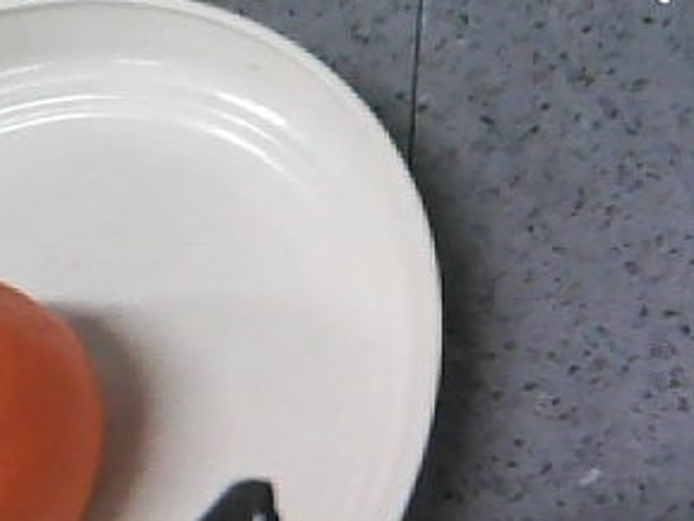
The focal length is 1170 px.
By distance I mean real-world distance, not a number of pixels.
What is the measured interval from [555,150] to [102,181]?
111 mm

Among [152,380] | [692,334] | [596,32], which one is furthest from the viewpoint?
[596,32]

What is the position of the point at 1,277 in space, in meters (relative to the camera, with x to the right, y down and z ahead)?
(-0.080, 0.004, 0.291)

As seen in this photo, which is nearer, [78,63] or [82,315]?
[82,315]

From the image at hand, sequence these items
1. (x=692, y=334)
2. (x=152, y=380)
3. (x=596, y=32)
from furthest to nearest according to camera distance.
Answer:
1. (x=596, y=32)
2. (x=152, y=380)
3. (x=692, y=334)

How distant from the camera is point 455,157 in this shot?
0.279 m

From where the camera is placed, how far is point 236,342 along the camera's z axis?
26.5 cm

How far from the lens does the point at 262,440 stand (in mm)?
250

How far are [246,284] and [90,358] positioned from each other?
3.8cm

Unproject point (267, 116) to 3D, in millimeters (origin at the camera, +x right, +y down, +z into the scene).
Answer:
(-19, -34, 283)

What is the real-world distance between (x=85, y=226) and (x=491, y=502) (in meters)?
0.121

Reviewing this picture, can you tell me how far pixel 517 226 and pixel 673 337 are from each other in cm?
4.5

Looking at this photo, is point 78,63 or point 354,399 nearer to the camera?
point 354,399

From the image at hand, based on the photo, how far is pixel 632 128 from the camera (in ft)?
0.886

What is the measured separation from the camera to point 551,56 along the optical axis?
28.7 centimetres

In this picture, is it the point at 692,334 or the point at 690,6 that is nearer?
the point at 692,334

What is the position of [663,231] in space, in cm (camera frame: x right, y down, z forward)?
(7.0, -0.6, 25.4)

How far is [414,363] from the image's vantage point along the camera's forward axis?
0.229m

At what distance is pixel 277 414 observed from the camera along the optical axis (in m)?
0.252

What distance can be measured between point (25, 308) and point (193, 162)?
0.067 m

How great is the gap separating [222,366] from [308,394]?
0.074 ft

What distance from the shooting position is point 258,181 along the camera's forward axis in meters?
0.283

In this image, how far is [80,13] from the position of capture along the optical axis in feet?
0.984
